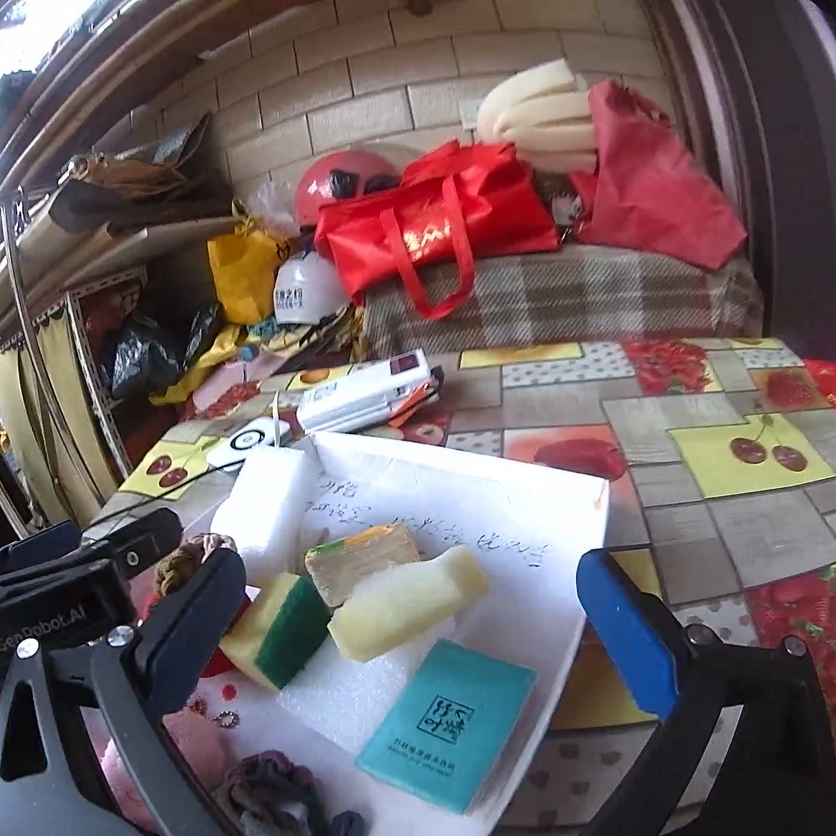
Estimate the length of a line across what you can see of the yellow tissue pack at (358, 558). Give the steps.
Real size: about 5.1 cm
Edge pixels: (314, 584), (408, 529)
Size in the image = sqrt((408 - 314)^2 + (584 - 529)^2) = 109 px
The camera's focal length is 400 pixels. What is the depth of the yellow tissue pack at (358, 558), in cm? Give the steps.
Distance from the camera = focal length * real size / size in the image = 400 * 5.1 / 109 = 18.7 cm
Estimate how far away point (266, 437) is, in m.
0.411
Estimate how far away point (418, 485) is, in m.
0.294
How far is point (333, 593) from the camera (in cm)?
16.5
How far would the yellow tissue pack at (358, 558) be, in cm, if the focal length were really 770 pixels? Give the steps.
Distance from the camera = focal length * real size / size in the image = 770 * 5.1 / 109 = 36.0 cm
